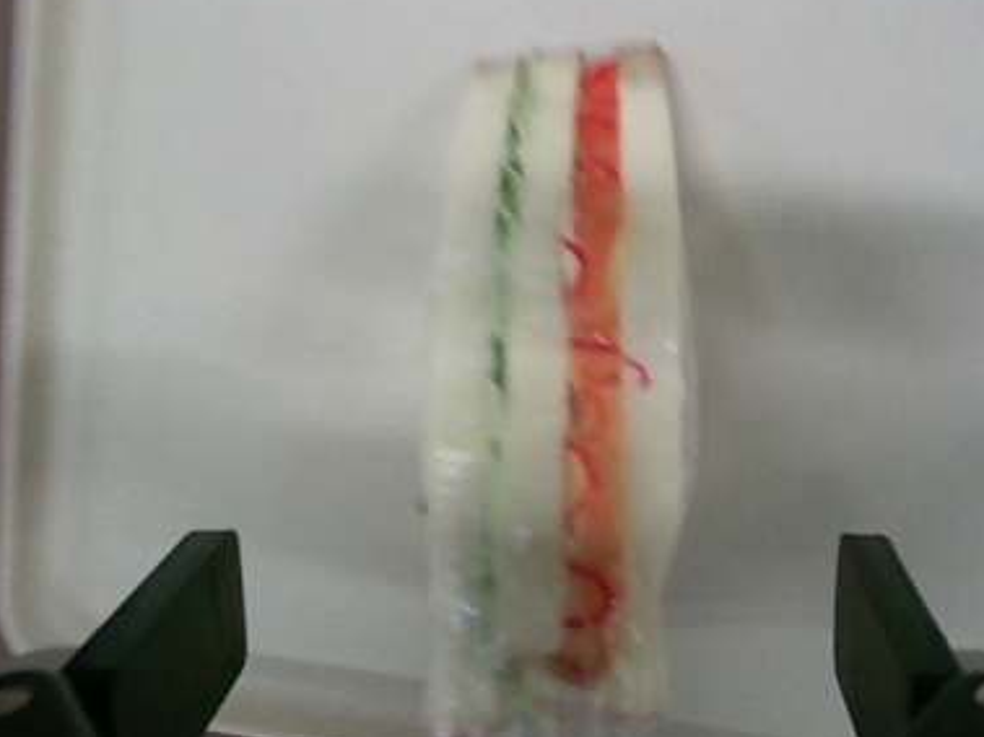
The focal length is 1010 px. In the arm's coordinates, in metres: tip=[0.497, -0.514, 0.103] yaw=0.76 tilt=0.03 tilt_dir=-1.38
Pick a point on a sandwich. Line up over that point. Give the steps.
Sandwich: pixel (562, 447)
Where the gripper would land: (559, 478)
Offset right in the picture ≈ 0.001 m
Offset up in the picture ≈ 0.006 m
Picture right, in the arm's axes = (cos(yaw), sin(yaw)) = (cos(0.76), sin(0.76)) = (0.725, 0.689)
Picture up, in the arm's axes = (-sin(yaw), cos(yaw)) = (-0.689, 0.725)
Move = offset right * picture right + offset up * picture up = 0.001 * (0.725, 0.689) + 0.006 * (-0.689, 0.725) = (-0.003, 0.005) m
Goal = tip + move = (0.497, -0.514) + (-0.003, 0.005) = (0.494, -0.509) m
Distance to move = sqrt((-0.003)^2 + 0.005^2) = 0.006 m
Lined up already (within 0.02 m)? 0.006 < 0.02, so yes
